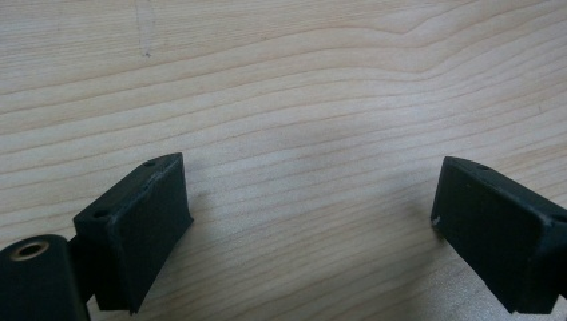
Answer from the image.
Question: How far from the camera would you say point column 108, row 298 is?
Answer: It's roughly 6.4 centimetres from the lens.

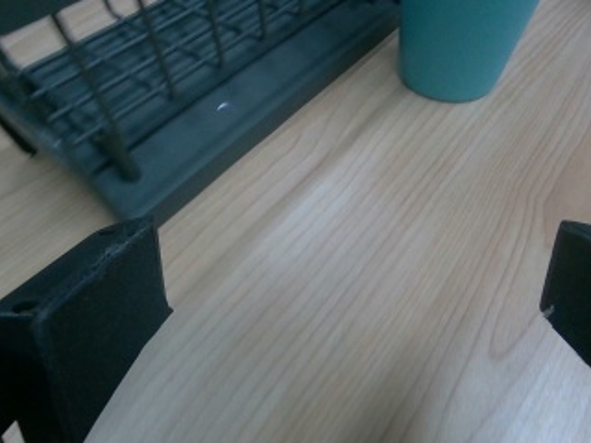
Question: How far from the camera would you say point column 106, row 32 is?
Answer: It's roughly 19.9 centimetres from the lens.

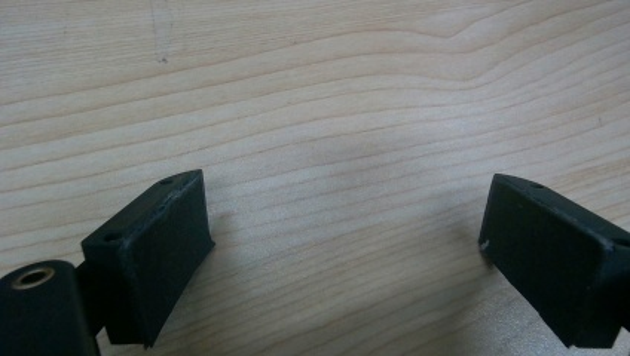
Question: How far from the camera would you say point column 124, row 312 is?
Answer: It's roughly 6.2 centimetres from the lens.

